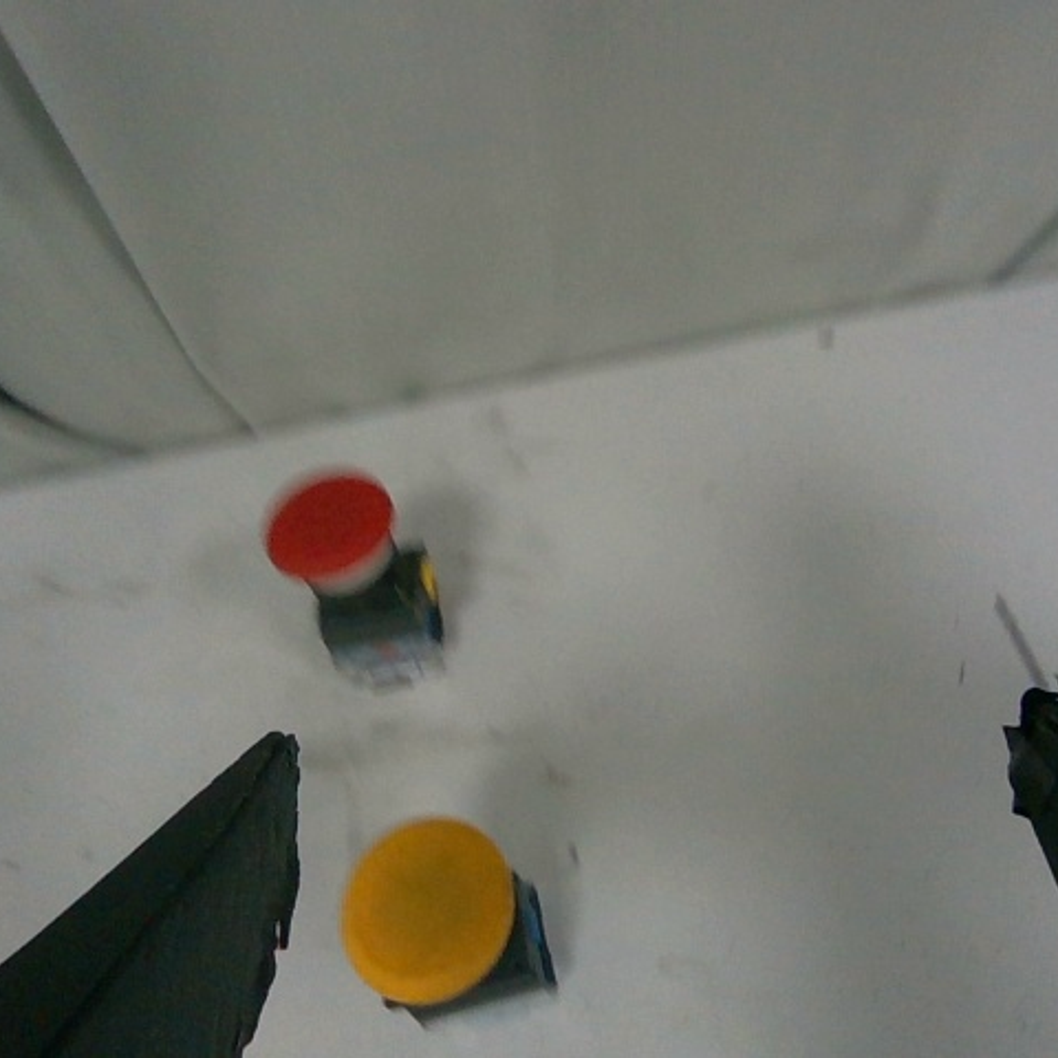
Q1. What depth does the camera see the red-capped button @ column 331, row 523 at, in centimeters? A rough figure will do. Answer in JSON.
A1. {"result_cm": 24}

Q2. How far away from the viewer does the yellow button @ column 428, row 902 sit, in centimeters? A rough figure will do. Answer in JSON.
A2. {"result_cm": 18}

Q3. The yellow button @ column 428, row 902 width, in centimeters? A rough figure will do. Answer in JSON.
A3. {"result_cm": 4}

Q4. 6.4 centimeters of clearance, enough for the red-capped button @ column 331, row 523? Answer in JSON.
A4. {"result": true}

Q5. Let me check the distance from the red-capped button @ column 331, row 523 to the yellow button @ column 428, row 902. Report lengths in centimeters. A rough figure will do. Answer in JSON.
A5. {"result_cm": 10}

